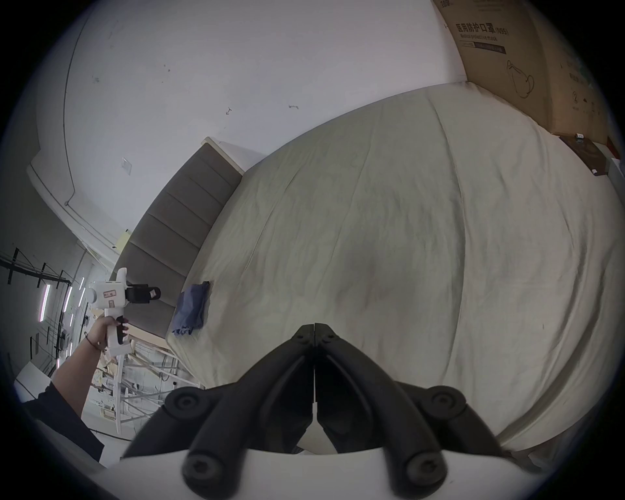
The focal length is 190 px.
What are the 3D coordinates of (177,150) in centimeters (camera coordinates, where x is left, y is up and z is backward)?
(106.6, 78.9, -106.5)

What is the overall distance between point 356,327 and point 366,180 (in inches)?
12.64

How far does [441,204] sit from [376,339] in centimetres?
24.4

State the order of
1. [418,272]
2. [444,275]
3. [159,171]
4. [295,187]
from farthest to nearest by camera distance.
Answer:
[159,171] > [295,187] > [418,272] > [444,275]

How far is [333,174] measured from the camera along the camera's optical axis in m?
0.490

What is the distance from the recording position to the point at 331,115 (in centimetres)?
82.1

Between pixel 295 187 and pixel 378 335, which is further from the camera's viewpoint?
pixel 295 187

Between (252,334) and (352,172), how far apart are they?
451 millimetres

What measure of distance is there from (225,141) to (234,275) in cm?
101.9

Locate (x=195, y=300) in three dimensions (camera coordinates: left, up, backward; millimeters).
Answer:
(384, -167, -515)

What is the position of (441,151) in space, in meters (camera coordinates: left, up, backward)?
(-0.293, 0.225, -0.314)

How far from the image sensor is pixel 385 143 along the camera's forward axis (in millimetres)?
440

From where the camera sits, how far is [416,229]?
0.269 metres

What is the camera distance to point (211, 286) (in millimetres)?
563

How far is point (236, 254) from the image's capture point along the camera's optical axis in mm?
561

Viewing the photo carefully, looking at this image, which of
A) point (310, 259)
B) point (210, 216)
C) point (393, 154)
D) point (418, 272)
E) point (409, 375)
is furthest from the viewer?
point (210, 216)

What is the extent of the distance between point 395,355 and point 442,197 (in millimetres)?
268

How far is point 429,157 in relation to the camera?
0.325m

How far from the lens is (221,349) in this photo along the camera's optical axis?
37.6cm

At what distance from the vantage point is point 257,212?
63.4 centimetres

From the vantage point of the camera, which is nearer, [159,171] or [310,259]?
[310,259]

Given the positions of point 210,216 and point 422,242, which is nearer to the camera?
point 422,242

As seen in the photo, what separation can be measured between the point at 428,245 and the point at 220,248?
2.255ft
